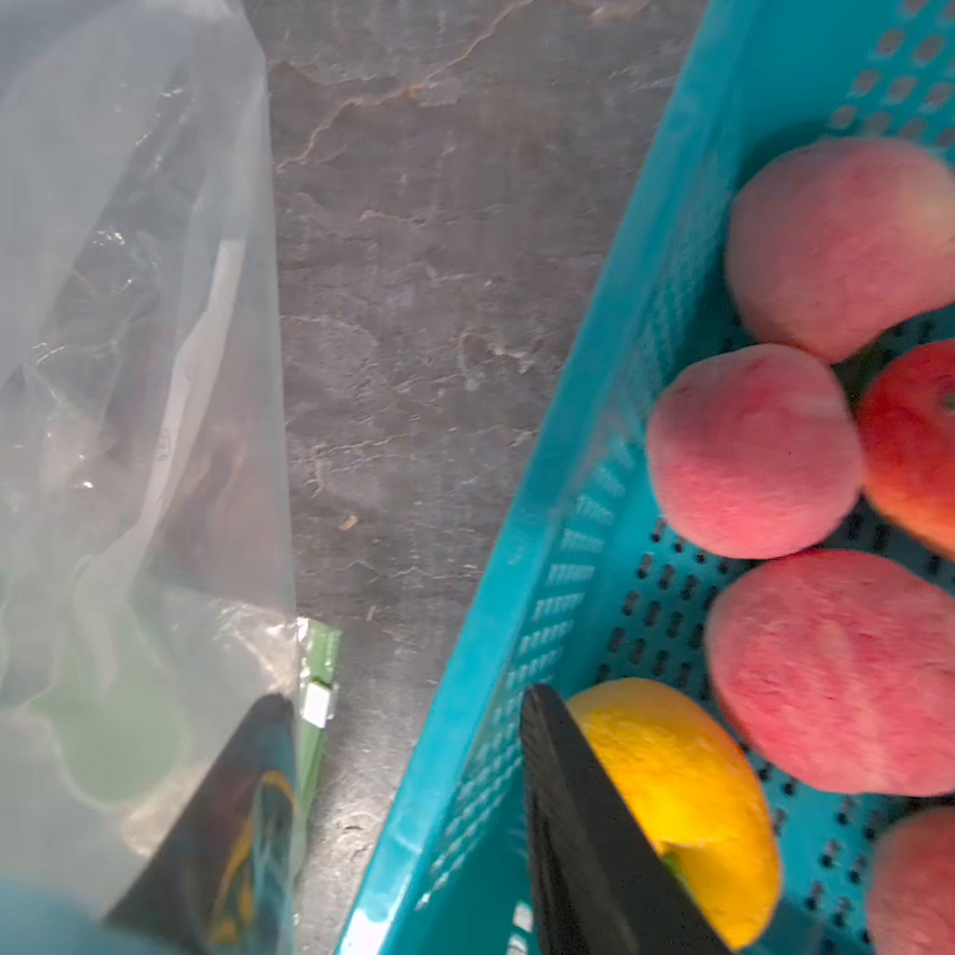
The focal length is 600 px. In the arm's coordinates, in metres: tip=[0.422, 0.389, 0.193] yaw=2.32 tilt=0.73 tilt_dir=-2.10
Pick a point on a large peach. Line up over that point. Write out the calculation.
Large peach: pixel (855, 228)
Going straight down, the gripper lands at: (473, 665)
Error right in the image ~ 0.119 m
Error up in the image ~ 0.123 m
Image right, in the arm's axes = (cos(yaw), sin(yaw)) = (cos(2.32), sin(2.32)) = (-0.681, 0.732)
Image up, in the arm's axes = (-sin(yaw), cos(yaw)) = (-0.732, -0.681)
Move = error right * image right + error up * image up = 0.119 * (-0.681, 0.732) + 0.123 * (-0.732, -0.681) = (-0.171, 0.003) m
New position = tip + move = (0.422, 0.389) + (-0.171, 0.003) = (0.251, 0.392) m
Length of the move = sqrt((-0.171)**2 + 0.003**2) = 0.171 m
Lined up before the move (within 0.02 m)? 0.171 >= 0.02, so no
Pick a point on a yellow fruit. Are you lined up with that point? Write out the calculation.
Yellow fruit: pixel (676, 767)
Going straight down, the gripper lands at: (473, 665)
Error right in the image ~ 0.056 m
Error up in the image ~ -0.030 m
Image right, in the arm's axes = (cos(yaw), sin(yaw)) = (cos(2.32), sin(2.32)) = (-0.681, 0.732)
Image up, in the arm's axes = (-sin(yaw), cos(yaw)) = (-0.732, -0.681)
Move = error right * image right + error up * image up = 0.056 * (-0.681, 0.732) + (-0.030) * (-0.732, -0.681) = (-0.016, 0.061) m
New position = tip + move = (0.422, 0.389) + (-0.016, 0.061) = (0.406, 0.450) m
Length of the move = sqrt((-0.016)**2 + 0.061**2) = 0.063 m
Lined up (within 0.02 m)? 0.063 >= 0.02, so no
